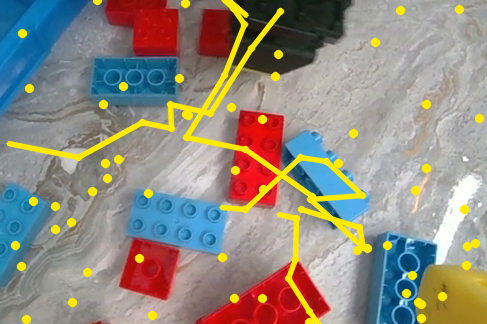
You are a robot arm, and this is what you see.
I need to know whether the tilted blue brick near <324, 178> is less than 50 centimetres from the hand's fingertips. yes
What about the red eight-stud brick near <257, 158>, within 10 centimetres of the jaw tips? no
